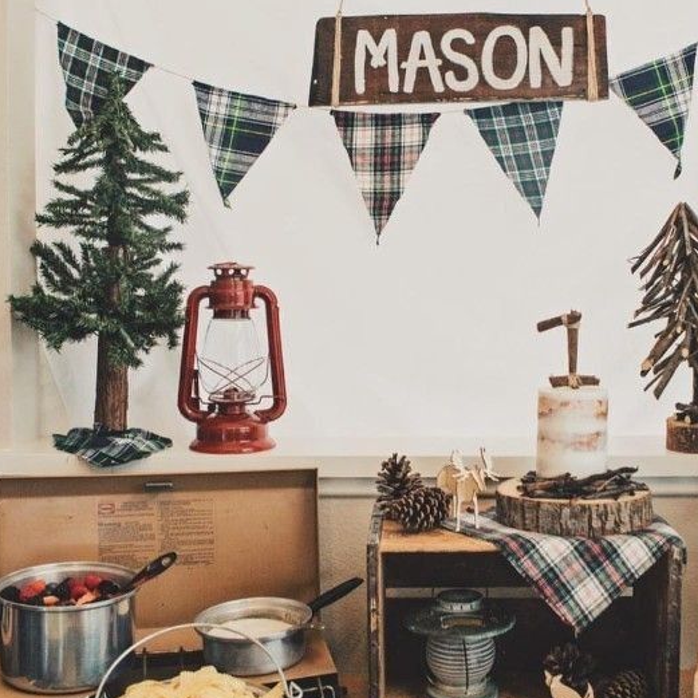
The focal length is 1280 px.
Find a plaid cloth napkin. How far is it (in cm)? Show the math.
Position in the image: (579, 566)
Edge pixels: (445, 528), (685, 556)
Apparent size = sqrt((685 - 445)^2 + (556 - 528)^2) = 242 px
Actual size ≈ 31.1 cm
Distance from the camera = focal length * actual size / apparent size = 1280 * 31.1 / 242 = 164.5 cm
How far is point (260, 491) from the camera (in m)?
1.93
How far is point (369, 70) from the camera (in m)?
1.97
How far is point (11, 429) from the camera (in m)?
1.94
